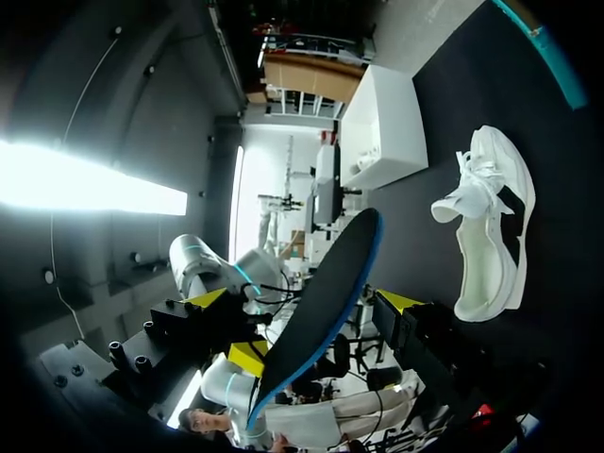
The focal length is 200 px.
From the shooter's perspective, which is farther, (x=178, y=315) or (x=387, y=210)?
(x=387, y=210)

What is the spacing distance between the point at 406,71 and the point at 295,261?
13.110 ft

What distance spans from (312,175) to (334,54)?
7.069ft

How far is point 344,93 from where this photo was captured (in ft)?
9.92

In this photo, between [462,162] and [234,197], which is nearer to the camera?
[462,162]

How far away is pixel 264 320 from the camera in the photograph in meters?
0.26

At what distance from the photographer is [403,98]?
1.347 ft

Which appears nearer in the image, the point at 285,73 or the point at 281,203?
the point at 281,203

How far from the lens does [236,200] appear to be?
4661mm

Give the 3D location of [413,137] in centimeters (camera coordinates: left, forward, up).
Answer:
(-27.3, 40.9, 21.1)

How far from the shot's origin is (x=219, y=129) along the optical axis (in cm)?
455.8

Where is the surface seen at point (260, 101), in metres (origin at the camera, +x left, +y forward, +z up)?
(1.094, 4.288, 3.045)

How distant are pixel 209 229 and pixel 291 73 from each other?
12.802 ft

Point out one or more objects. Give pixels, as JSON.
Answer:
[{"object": "insole", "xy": [321, 297]}]

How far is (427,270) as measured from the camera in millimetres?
407

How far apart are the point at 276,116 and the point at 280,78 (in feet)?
6.11

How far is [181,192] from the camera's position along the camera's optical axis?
2126 millimetres

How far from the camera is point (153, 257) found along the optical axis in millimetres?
2571
